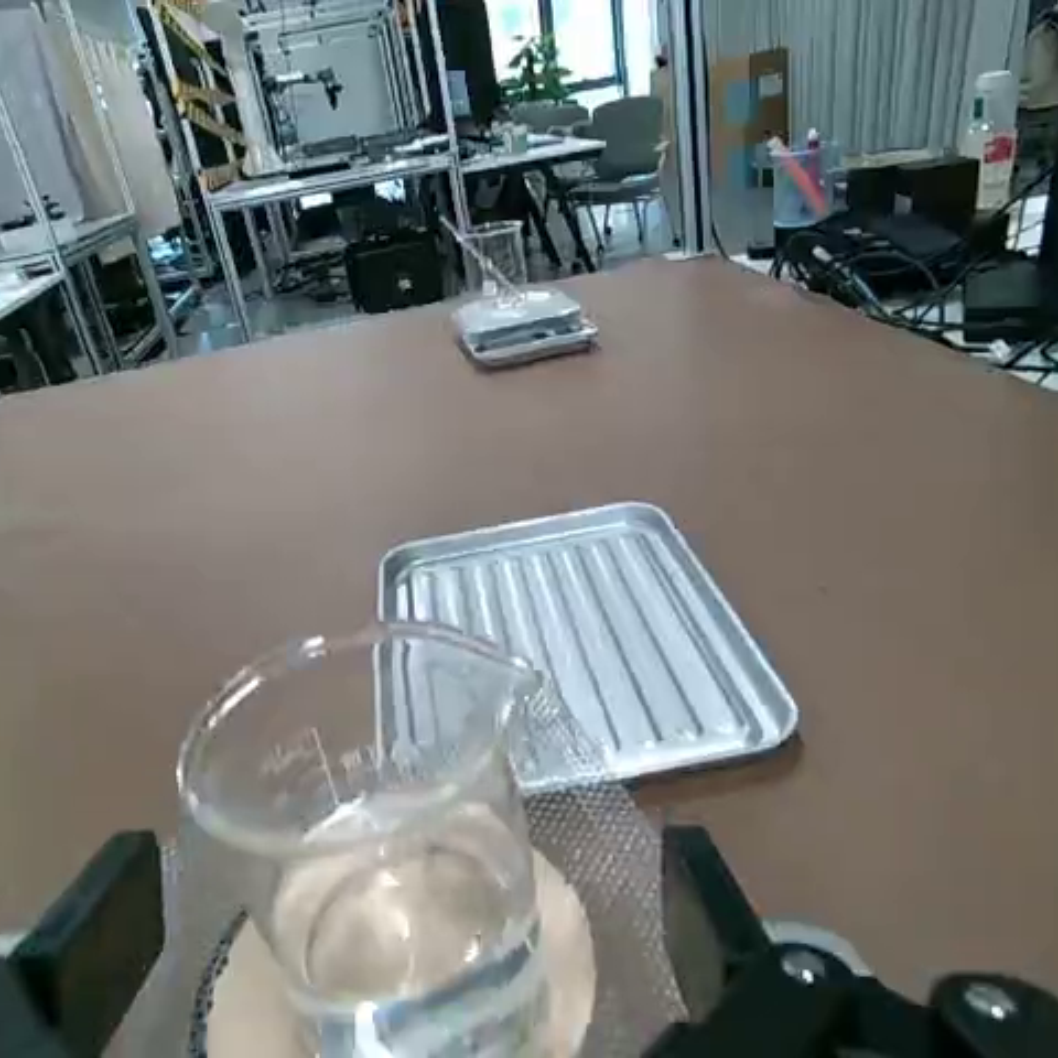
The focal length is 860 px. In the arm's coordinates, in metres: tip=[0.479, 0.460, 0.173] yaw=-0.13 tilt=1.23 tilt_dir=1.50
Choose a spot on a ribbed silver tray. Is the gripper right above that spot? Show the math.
Ribbed silver tray: pixel (602, 596)
Spot straight below the gripper: (447, 941)
Offset right in the picture ≈ 0.064 m
Offset up in the picture ≈ 0.327 m
Picture right, in the arm's axes = (cos(yaw), sin(yaw)) = (cos(-0.13), sin(-0.13)) = (0.992, -0.130)
Picture up, in the arm's axes = (-sin(yaw), cos(yaw)) = (0.130, 0.992)
Move = offset right · picture right + offset up · picture up = 0.064 · (0.992, -0.130) + 0.327 · (0.130, 0.992) = (0.106, 0.316) m
Goal = tip + move = (0.479, 0.460) + (0.106, 0.316) = (0.585, 0.776) m
Distance to move = √(0.106² + 0.316²) = 0.333 m
Lined up (within 0.02 m)? 0.333 ≥ 0.02, so no
